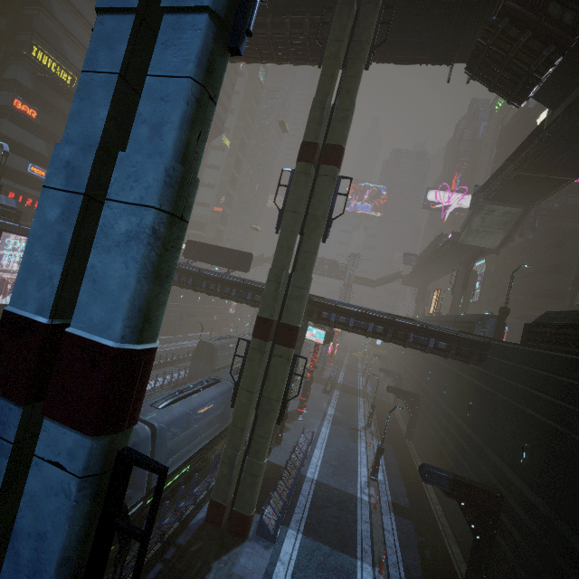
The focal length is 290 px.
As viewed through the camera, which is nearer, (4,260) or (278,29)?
(278,29)

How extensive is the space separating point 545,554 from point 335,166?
17372 mm

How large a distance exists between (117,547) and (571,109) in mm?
32642

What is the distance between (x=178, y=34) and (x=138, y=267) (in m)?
3.15

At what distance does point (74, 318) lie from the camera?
374cm

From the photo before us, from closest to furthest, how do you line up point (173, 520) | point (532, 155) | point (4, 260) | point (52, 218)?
point (52, 218) → point (173, 520) → point (532, 155) → point (4, 260)

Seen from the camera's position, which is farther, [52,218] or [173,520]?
[173,520]

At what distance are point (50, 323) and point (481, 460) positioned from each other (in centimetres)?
2073

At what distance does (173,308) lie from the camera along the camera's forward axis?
50.7 m

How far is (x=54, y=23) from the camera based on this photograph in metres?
33.5

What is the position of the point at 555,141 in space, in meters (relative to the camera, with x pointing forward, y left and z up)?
(19.66, -18.09, 10.04)

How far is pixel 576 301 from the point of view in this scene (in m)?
26.2

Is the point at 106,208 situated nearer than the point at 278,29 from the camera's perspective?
Yes

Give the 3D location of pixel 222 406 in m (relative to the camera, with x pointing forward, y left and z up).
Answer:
(19.02, 4.43, -7.70)

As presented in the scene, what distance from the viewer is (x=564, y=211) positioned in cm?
3450

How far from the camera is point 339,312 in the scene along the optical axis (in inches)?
819

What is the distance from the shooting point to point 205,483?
15953 millimetres

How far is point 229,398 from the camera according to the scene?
65.7 feet

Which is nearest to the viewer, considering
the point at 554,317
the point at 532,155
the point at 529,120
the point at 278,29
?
the point at 554,317

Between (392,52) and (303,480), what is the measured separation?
29.2 metres

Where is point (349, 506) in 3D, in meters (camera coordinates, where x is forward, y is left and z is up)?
(17.75, -3.69, -13.28)

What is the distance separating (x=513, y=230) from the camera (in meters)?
32.4

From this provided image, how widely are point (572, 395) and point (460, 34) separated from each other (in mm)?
20283
